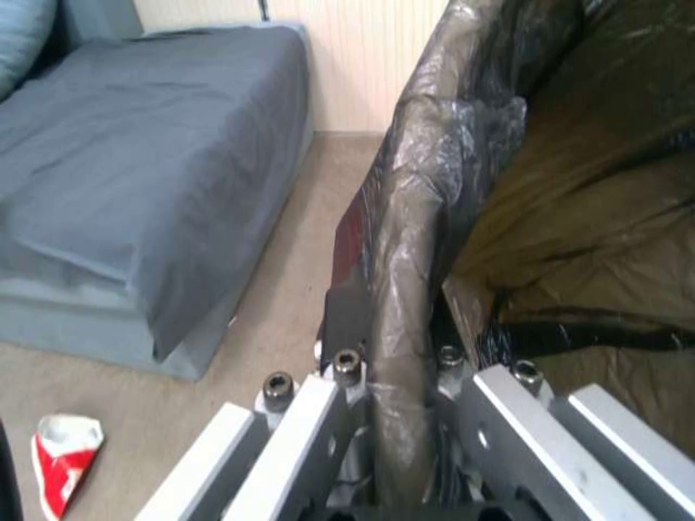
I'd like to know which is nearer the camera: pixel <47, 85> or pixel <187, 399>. pixel <187, 399>
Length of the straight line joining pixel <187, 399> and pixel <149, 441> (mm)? 79
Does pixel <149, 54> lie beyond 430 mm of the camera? yes
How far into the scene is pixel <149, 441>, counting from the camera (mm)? 625
